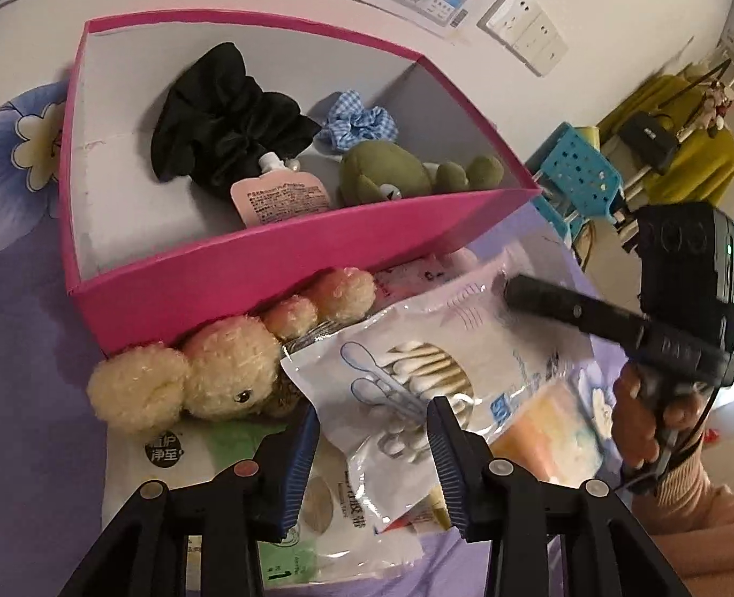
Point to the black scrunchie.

x=228, y=111

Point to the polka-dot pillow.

no polka-dot pillow in view

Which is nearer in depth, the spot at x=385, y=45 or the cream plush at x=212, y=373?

the cream plush at x=212, y=373

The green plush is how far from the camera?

about 19.8 centimetres

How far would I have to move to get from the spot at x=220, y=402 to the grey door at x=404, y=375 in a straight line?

grey door not visible

